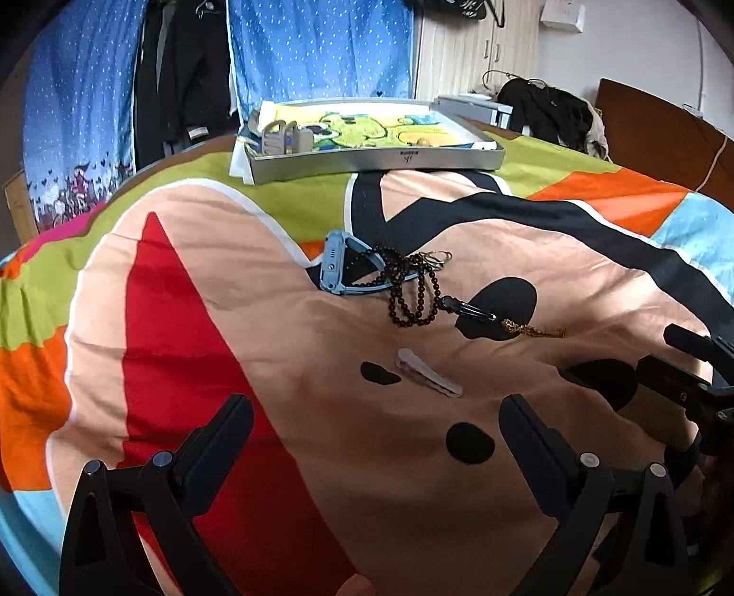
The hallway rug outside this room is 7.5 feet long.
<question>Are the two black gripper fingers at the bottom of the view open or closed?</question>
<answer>The gripper is open.</answer>
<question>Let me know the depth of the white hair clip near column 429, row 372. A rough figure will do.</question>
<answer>21 cm</answer>
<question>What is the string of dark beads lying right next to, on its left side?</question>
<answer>a light blue watch</answer>
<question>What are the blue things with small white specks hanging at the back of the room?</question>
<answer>They are curtains.</answer>
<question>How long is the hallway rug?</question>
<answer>7.5 feet</answer>
